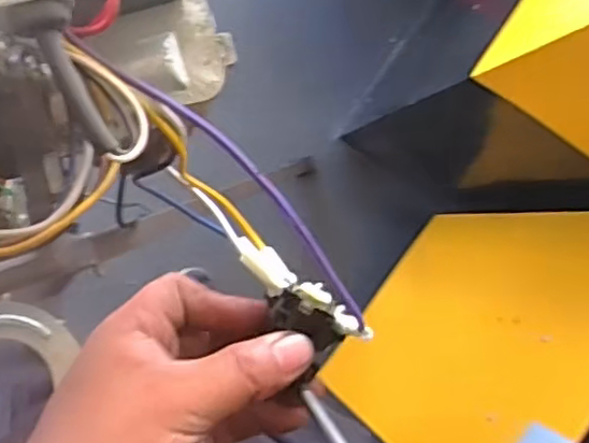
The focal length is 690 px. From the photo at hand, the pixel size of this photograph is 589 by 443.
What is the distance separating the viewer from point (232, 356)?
0.272 m

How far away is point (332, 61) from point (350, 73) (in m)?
0.048

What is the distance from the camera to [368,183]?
53.03 inches

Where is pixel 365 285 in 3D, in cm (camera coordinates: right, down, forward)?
(12.7, 11.7, 140.7)

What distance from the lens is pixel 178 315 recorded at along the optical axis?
0.988 ft

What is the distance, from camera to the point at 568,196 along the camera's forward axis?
0.974 meters

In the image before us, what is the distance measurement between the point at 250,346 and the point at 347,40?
116.1 cm

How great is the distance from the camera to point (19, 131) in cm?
20.9

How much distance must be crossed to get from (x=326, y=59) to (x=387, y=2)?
157 millimetres

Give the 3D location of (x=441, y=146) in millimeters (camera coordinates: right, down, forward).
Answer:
(252, -140, 1305)

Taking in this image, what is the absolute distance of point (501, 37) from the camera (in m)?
0.805

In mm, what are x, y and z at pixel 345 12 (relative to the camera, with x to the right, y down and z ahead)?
(94, -409, 1353)

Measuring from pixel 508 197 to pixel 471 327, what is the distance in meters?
0.250

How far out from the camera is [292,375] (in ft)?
0.920

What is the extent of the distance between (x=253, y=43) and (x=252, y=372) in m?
1.263

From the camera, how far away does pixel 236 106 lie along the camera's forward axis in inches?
58.70

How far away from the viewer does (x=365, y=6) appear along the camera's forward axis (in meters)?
1.337

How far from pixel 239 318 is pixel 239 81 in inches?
48.22
